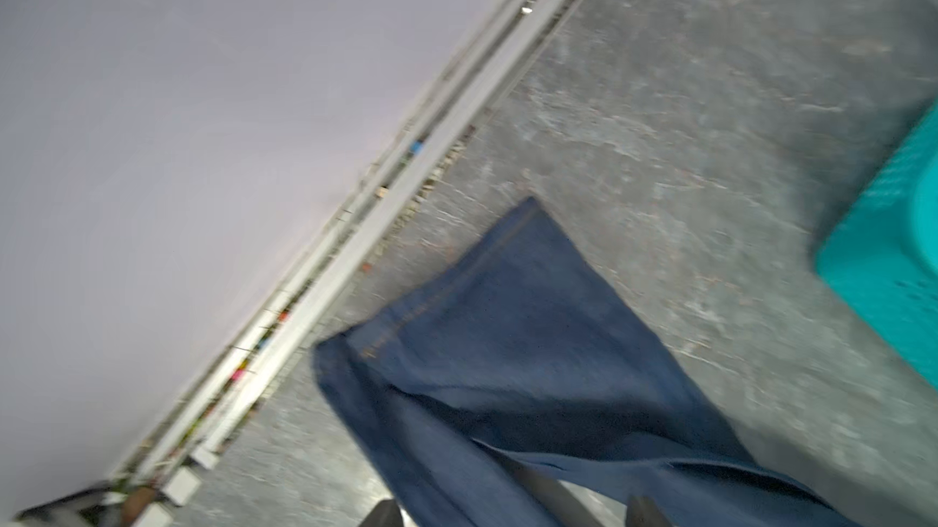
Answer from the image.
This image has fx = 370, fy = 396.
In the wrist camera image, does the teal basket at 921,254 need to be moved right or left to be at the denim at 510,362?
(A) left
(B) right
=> A
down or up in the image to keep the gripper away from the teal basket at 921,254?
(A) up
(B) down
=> B
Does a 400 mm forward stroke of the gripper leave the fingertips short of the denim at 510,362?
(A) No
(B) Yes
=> A
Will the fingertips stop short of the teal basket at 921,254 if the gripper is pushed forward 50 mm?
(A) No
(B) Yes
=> B
